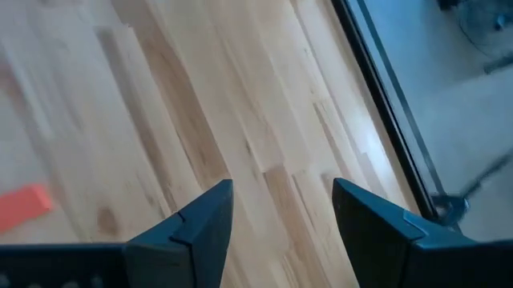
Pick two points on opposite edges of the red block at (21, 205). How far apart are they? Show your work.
Physical size ≈ 3.1 cm
Endpoints: (14, 190), (27, 219)
Apparent size = √((27 - 14)² + (219 - 190)²) = 32 px
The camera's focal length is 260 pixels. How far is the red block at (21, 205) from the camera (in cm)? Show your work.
Distance from the camera = focal length × physical size / apparent size = 260 × 3.1 / 32 = 25.2 cm
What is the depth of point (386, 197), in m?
0.472
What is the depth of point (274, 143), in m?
0.395
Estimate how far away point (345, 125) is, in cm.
46.0
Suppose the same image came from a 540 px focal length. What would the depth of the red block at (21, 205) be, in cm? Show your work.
Distance from the camera = focal length × physical size / apparent size = 540 × 3.1 / 32 = 52.3 cm
